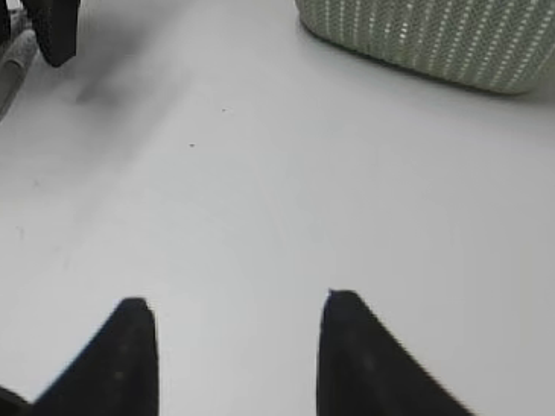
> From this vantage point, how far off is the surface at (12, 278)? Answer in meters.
0.380 m
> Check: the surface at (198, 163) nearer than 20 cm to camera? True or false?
False
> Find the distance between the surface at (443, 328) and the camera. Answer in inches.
14.9 in
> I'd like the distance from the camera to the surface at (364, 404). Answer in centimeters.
9.1 cm
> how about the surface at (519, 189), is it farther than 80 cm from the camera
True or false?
False
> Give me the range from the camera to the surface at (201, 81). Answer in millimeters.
479 mm
